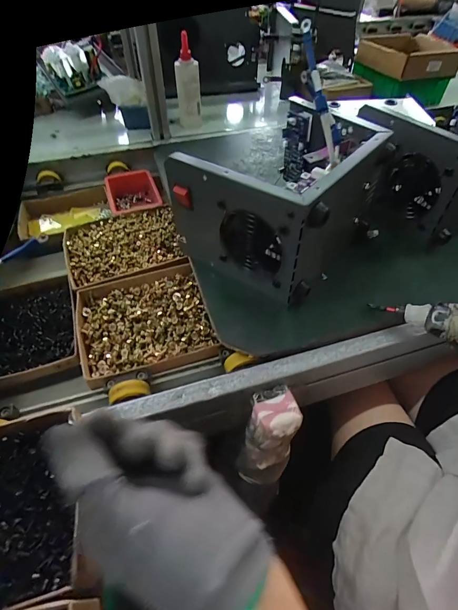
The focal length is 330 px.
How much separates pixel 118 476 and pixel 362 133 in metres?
0.473

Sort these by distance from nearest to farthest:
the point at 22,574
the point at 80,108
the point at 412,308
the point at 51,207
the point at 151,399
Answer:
the point at 22,574
the point at 151,399
the point at 412,308
the point at 51,207
the point at 80,108

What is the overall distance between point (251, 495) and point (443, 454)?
265 millimetres

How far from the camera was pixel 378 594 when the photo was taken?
13.03 inches

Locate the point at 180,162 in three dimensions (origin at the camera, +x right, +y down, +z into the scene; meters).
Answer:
(-0.055, -0.161, 0.370)

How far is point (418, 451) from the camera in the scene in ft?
1.363

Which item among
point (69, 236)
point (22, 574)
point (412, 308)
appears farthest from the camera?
point (69, 236)

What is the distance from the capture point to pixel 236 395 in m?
0.359

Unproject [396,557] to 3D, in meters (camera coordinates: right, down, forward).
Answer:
(0.172, 0.259, 0.336)

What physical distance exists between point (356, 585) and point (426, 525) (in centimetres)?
10.1

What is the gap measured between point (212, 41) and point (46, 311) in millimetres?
802

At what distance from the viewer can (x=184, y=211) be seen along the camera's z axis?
0.437 meters

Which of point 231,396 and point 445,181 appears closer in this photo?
point 231,396

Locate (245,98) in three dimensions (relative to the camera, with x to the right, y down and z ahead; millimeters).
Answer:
(48, -592, 942)

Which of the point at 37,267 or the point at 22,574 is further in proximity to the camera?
the point at 37,267

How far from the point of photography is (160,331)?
0.444m

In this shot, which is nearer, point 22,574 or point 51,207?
point 22,574

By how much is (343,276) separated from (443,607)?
356 mm

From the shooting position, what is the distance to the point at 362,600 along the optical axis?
0.344 metres

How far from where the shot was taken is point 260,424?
351 mm

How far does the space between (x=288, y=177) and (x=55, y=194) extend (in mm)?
472

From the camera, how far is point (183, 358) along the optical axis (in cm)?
41.5

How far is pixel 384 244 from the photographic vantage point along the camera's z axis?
501mm
